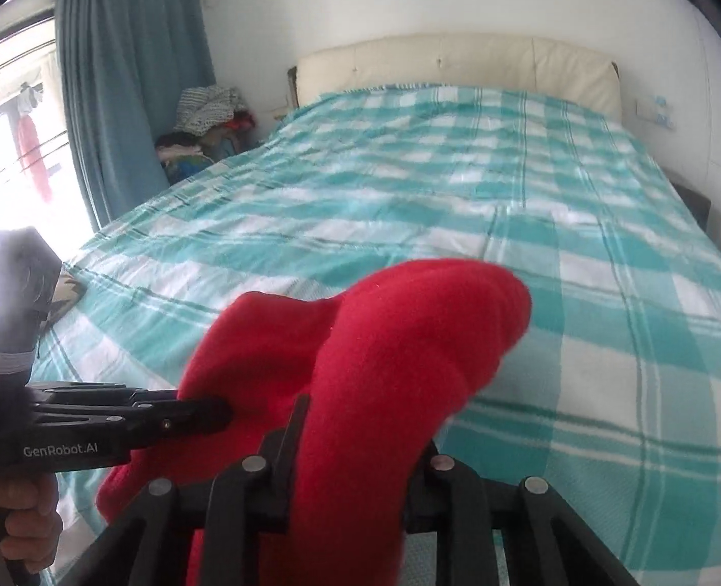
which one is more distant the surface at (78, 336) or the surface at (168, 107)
surface at (168, 107)
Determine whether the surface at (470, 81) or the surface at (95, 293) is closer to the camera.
surface at (95, 293)
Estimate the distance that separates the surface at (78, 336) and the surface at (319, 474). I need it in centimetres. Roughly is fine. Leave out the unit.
54
